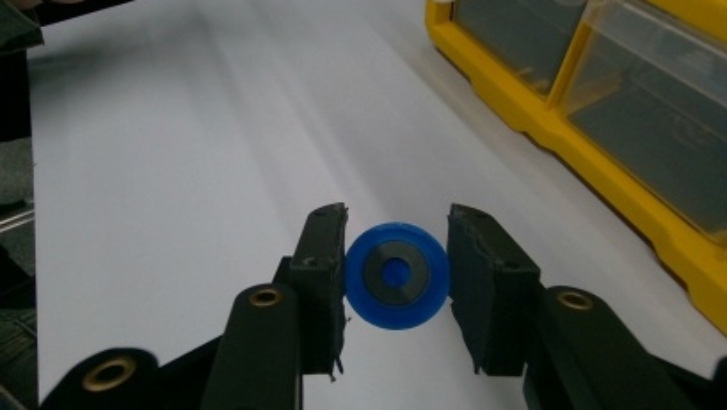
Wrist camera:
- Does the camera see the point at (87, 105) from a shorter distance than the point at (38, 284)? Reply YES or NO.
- NO
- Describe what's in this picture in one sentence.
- A black two-fingered gripper holds a round blue part with a dark ring on its face, above a white surface with a yellow-framed case with clear panels at the upper right.
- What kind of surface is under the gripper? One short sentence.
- It's a plain white, flat surface.
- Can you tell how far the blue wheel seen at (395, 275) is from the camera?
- Somewhere near 3.5 inches.
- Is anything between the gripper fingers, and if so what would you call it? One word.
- Wheel
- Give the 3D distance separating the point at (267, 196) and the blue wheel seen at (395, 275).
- roughly 7.3 inches
